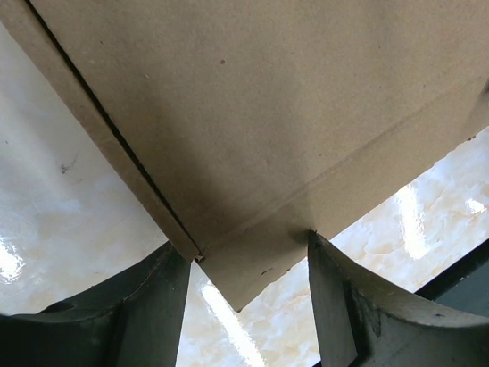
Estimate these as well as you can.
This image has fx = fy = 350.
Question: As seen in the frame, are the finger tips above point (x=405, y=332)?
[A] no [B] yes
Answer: B

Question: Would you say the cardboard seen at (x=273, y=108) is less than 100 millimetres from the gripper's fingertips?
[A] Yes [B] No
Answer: A

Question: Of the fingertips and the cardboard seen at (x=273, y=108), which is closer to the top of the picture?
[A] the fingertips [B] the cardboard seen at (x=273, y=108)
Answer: B

